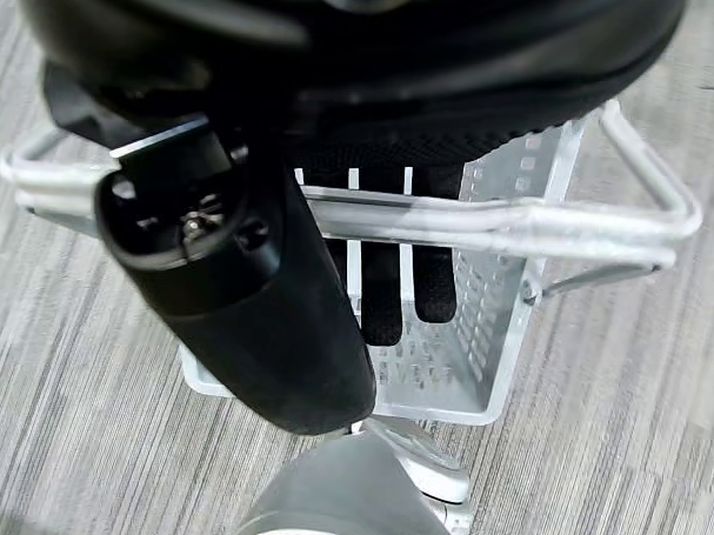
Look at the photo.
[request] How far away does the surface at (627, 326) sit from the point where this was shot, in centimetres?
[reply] Roughly 59.7 cm from the viewpoint.
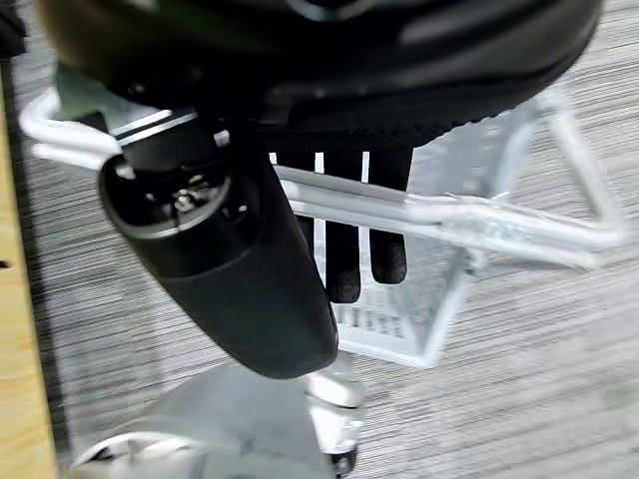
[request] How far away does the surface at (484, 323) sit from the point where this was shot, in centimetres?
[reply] Roughly 59.3 cm from the viewpoint.
